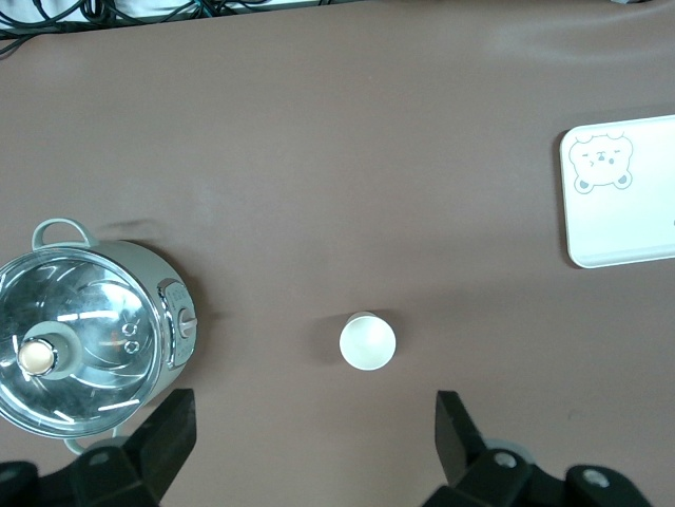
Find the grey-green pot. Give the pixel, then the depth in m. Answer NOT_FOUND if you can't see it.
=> (90, 338), 0.565 m
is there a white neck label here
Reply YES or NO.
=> NO
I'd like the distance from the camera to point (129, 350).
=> Approx. 0.556 m
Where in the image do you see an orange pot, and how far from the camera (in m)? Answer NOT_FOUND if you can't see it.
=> NOT_FOUND
